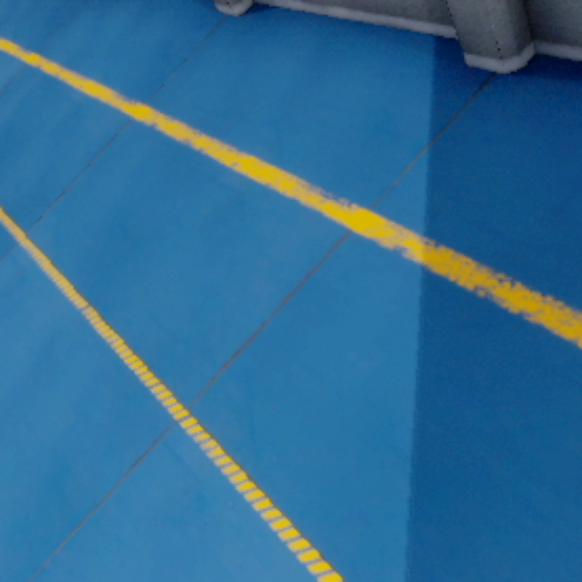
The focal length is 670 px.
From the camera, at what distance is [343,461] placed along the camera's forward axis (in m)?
4.21

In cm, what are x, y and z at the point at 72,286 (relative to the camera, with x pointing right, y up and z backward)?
(-226, 1, -681)

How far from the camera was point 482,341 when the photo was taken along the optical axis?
14.0 feet

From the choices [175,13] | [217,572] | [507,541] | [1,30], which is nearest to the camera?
[507,541]

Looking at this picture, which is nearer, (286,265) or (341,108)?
(286,265)

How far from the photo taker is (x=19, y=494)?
541cm

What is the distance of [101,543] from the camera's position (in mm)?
4704

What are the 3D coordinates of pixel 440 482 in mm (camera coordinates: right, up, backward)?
(851, -1124, -3851)

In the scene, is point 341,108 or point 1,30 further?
point 1,30

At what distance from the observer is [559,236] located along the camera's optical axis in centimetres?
448

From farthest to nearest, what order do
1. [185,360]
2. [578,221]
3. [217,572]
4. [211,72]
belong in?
[211,72], [185,360], [578,221], [217,572]

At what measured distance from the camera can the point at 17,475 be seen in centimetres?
556

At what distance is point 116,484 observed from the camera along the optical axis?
16.3 feet

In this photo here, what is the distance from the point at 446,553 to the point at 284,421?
4.75ft

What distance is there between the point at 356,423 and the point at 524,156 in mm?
2241

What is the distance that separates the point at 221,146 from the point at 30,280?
8.40 feet

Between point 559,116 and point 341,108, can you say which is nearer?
point 559,116

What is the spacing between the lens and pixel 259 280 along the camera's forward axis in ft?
18.2

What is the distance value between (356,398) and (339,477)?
0.56m

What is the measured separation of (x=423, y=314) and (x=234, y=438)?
1.57m

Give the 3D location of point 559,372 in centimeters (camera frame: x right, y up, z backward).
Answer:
(151, -50, -393)

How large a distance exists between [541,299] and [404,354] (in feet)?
2.89

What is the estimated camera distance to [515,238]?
4626 millimetres
